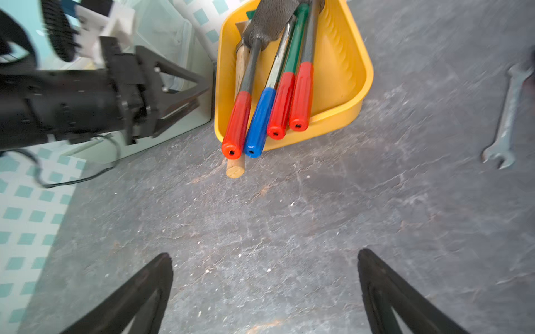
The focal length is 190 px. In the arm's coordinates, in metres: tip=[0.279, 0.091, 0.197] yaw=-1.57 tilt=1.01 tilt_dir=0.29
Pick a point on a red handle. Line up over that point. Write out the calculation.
Red handle: pixel (236, 129)
Spot straight below the gripper: (321, 268)
Error right in the image ≈ -0.066 m
Error up in the image ≈ 0.144 m
Image right, in the arm's axes = (cos(yaw), sin(yaw)) = (cos(-1.57), sin(-1.57)) = (0.001, -1.000)
Image up, in the arm's axes = (-sin(yaw), cos(yaw)) = (1.000, 0.001)
Move = error right × image right + error up × image up = -0.066 × (0.001, -1.000) + 0.144 × (1.000, 0.001) = (0.144, 0.066) m
Target = tip + move = (0.279, 0.091) + (0.144, 0.066) = (0.423, 0.157) m
Length of the move = √(0.144² + 0.066²) = 0.158 m
Already lined up (within 0.02 m)? 0.158 ≥ 0.02, so no
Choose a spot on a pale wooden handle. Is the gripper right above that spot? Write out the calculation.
Pale wooden handle: pixel (235, 165)
Spot straight below the gripper: (321, 268)
Error right in the image ≈ -0.074 m
Error up in the image ≈ 0.105 m
Image right, in the arm's axes = (cos(yaw), sin(yaw)) = (cos(-1.57), sin(-1.57)) = (0.001, -1.000)
Image up, in the arm's axes = (-sin(yaw), cos(yaw)) = (1.000, 0.001)
Move = error right × image right + error up × image up = -0.074 × (0.001, -1.000) + 0.105 × (1.000, 0.001) = (0.105, 0.074) m
Target = tip + move = (0.279, 0.091) + (0.105, 0.074) = (0.384, 0.165) m
Length of the move = √(0.105² + 0.074²) = 0.128 m
Lined up (within 0.02 m)? 0.128 ≥ 0.02, so no
